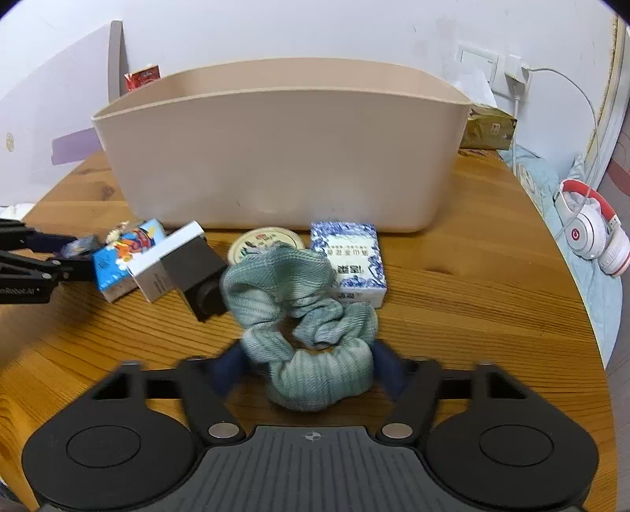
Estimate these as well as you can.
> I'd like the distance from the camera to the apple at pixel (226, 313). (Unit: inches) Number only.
Not in the image
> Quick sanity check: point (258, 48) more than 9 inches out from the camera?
Yep
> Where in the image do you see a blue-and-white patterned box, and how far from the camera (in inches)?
(348, 256), 7.2 inches
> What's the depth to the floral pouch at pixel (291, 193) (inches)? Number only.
Floral pouch not visible
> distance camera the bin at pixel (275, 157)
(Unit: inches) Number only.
6.8
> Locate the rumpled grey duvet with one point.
Not visible
